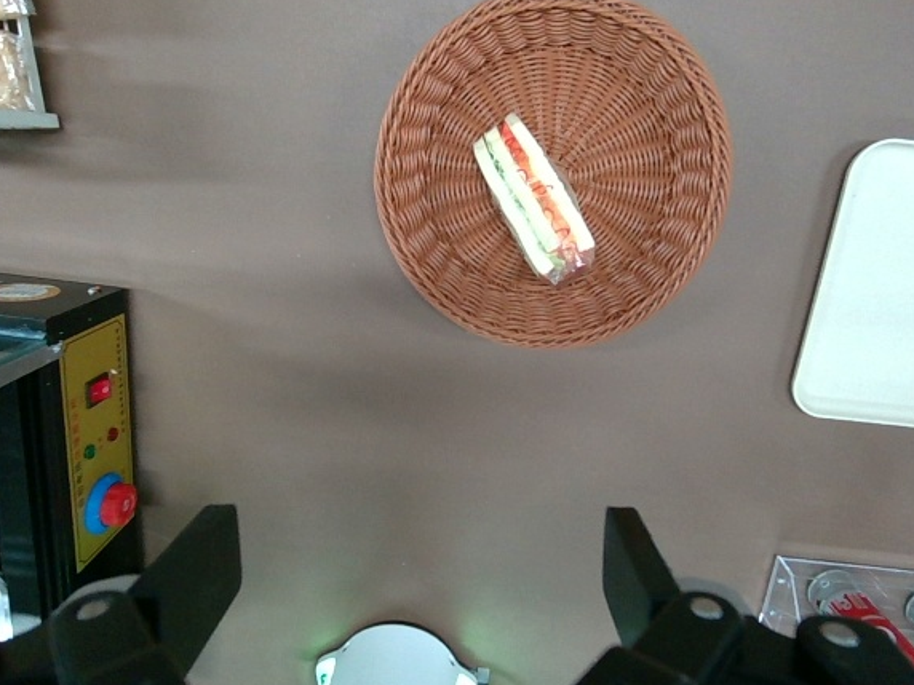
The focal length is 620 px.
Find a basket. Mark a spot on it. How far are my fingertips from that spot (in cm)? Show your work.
Where the fingertips would meet: at (426, 516), depth ≈ 16.3 cm
Basket: at (660, 102), depth ≈ 52.8 cm
Ahead = object depth - fingertip depth = 52.8 - 16.3 = 36.5 cm
Right of the fingertips ≈ 17.3 cm
Down from the fingertips ≈ -23.7 cm
Straight-line distance = √(ahead² + right² + down²) = √(36.5² + 17.3² + (-23.7)²) = 46.8 cm
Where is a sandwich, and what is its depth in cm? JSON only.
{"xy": [534, 203], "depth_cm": 48.2}
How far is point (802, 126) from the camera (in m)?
0.55
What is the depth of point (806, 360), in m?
0.60
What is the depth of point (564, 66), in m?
0.53
